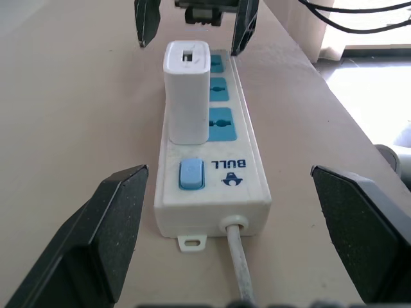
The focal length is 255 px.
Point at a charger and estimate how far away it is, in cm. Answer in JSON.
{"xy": [187, 90], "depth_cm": 12.3}
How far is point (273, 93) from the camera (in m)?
0.251
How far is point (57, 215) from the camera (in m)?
0.155
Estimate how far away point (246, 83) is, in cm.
26.3
